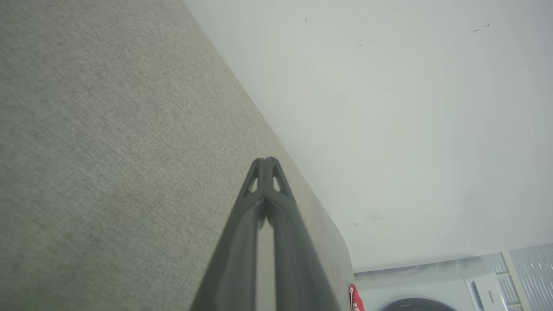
<question>Which is nearer to us in this shot, pixel (x=368, y=144) or pixel (x=200, y=121)?</question>
<answer>Pixel (x=200, y=121)</answer>
<question>Distance between pixel (x=400, y=98) and pixel (x=471, y=195) please</question>
<answer>~54.0 cm</answer>
<question>Work out whether pixel (x=315, y=203) or pixel (x=471, y=195) is the more distant one.</question>
<answer>Pixel (x=471, y=195)</answer>
<question>How far is pixel (x=400, y=98) from me, looking through this camera?</question>
<answer>~59.0 cm</answer>
<question>How much distance separates the camera from pixel (x=408, y=58)?</question>
<answer>~52.9 cm</answer>
<question>Find the distance between pixel (x=328, y=129) and the camera.</question>
<answer>~66.7 cm</answer>
